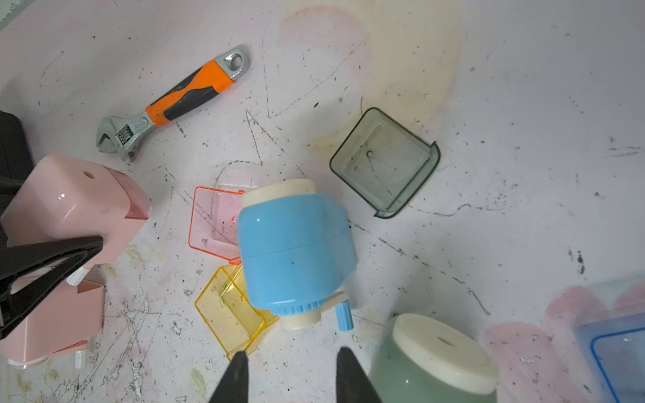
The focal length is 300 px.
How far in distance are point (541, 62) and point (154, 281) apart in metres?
0.363

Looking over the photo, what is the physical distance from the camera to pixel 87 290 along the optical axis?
298mm

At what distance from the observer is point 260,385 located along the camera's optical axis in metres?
0.260

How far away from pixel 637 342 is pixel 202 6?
0.399 meters

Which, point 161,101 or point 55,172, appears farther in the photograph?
point 161,101

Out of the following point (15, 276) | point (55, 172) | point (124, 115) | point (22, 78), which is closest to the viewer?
point (15, 276)

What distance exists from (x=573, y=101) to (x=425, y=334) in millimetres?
159

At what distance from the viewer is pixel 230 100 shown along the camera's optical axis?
272mm

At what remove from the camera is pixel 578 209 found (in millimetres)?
198

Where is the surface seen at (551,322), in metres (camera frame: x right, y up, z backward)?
(0.137, -0.069, -0.201)

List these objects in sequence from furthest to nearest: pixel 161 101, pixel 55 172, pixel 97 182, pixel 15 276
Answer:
pixel 161 101, pixel 97 182, pixel 55 172, pixel 15 276

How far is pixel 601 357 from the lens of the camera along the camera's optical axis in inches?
7.67

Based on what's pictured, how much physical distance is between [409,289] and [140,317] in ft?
0.901

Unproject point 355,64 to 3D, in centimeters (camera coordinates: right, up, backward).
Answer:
(2.4, 10.1, -23.9)

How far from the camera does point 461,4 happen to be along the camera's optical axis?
0.713ft

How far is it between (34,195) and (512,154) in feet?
1.062

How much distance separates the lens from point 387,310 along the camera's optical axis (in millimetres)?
230

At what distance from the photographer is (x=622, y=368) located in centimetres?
19.2

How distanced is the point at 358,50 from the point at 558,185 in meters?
0.158

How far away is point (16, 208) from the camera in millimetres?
190

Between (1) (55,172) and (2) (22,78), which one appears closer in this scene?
(1) (55,172)

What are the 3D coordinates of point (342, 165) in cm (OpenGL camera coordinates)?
(1.4, 2.7, -24.0)

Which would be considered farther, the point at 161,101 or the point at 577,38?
the point at 161,101
